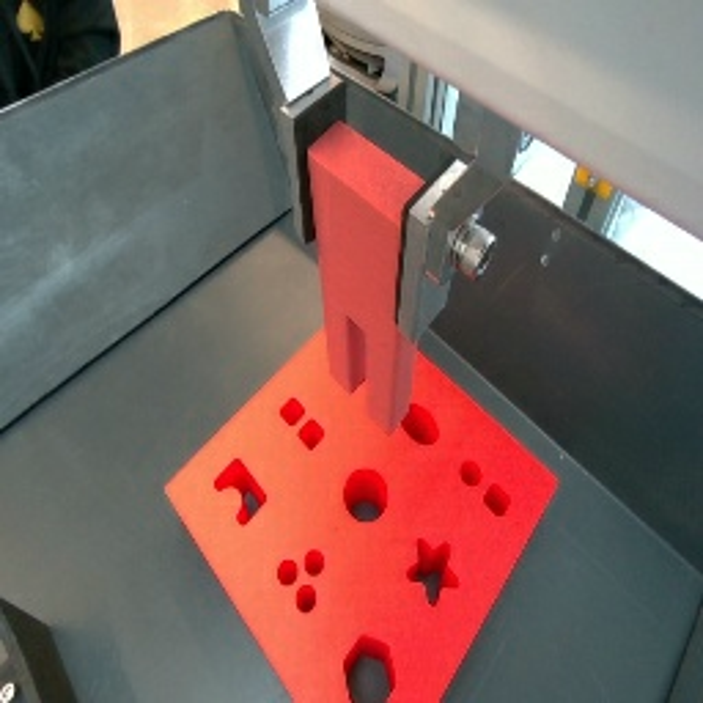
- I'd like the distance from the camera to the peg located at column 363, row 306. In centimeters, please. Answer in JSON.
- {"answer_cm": 15.0}
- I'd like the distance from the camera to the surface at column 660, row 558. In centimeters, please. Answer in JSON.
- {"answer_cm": 36.2}
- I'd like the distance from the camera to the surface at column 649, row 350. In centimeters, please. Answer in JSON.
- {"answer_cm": 32.9}
